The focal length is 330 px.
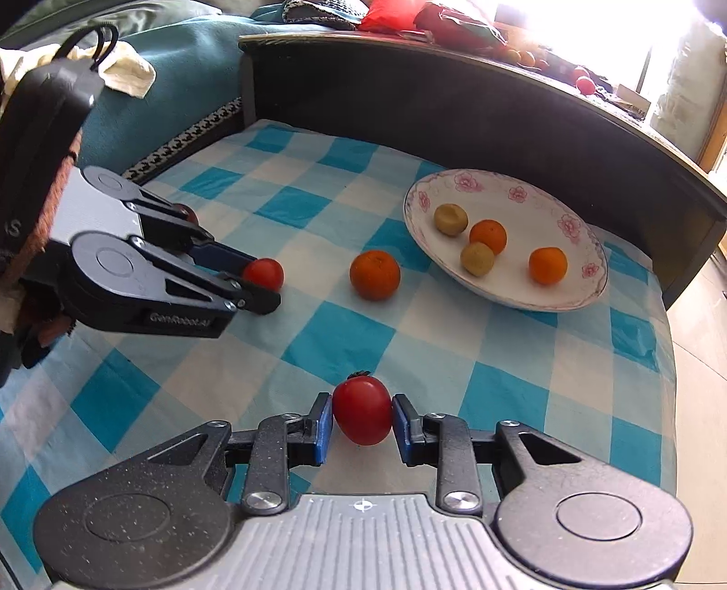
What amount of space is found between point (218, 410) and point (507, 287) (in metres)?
0.213

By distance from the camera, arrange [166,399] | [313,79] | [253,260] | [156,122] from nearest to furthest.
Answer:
[166,399] < [253,260] < [156,122] < [313,79]

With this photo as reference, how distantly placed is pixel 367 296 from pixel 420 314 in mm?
37

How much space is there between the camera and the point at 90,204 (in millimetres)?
118

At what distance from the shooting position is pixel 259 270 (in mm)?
209

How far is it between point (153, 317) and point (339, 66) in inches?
13.41

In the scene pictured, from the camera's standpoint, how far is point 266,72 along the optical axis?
339 millimetres

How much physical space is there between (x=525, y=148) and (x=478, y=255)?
160 millimetres

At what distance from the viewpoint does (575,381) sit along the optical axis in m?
0.192

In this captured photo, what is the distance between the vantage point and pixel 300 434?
97mm

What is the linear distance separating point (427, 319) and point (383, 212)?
0.124m

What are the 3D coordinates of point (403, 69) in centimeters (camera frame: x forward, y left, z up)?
(27.0, -4.1, 25.4)

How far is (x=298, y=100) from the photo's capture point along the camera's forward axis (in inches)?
14.00

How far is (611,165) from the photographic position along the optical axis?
238 millimetres

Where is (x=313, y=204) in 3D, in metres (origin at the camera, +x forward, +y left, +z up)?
(0.295, 0.046, 0.106)

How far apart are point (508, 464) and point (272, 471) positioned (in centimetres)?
5.6

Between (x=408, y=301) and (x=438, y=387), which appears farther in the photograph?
(x=408, y=301)

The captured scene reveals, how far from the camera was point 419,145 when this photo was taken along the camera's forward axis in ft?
1.094

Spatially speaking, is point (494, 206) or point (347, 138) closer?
point (494, 206)

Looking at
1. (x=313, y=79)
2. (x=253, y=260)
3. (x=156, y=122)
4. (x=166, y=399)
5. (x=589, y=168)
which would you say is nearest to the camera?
(x=166, y=399)

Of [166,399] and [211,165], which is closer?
[166,399]

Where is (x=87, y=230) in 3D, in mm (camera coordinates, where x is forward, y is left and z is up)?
(103, 117, 38)

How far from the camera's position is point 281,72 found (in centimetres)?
33.0
